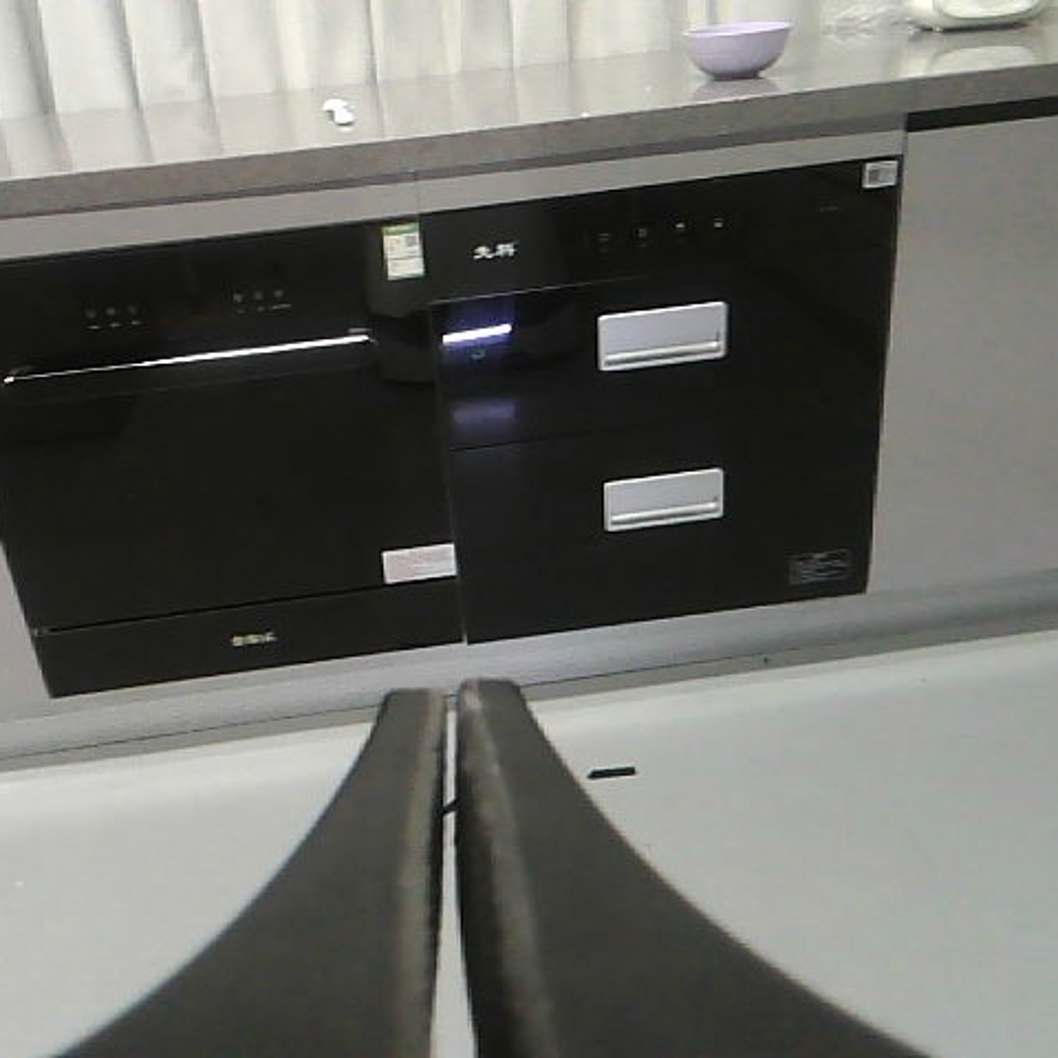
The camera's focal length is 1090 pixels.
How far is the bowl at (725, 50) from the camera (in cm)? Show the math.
Actual size ≈ 11.5 cm
Edges: (688, 50), (783, 50)
Apparent size = 783 − 688 = 95 px
Depth = focal length × actual size / apparent size = 1090 × 11.5 / 95 = 131.9 cm
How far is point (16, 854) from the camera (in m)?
1.483
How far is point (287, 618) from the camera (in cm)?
157.4
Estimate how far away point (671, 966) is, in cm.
6.9
